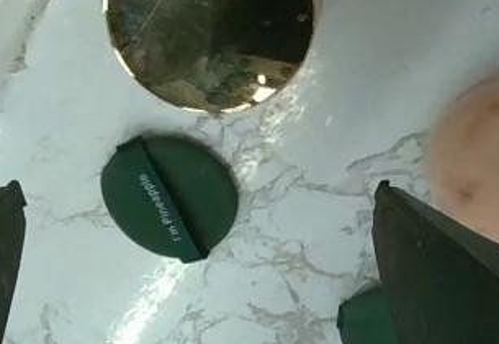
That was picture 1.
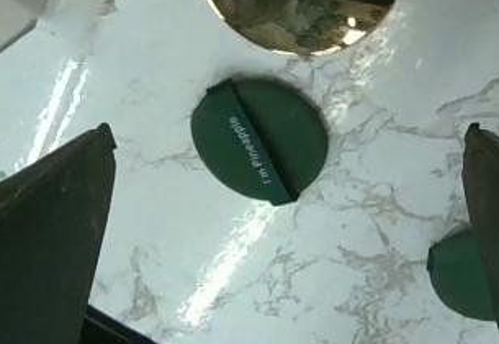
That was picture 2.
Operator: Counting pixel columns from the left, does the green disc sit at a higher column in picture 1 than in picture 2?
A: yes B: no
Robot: B
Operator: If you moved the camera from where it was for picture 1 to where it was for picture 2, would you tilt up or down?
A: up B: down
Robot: B
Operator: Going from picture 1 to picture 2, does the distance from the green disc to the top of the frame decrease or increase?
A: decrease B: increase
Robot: A
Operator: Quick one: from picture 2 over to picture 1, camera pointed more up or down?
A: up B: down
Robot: A
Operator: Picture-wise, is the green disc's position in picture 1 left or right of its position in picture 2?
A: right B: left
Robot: B
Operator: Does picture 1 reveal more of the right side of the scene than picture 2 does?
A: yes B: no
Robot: A
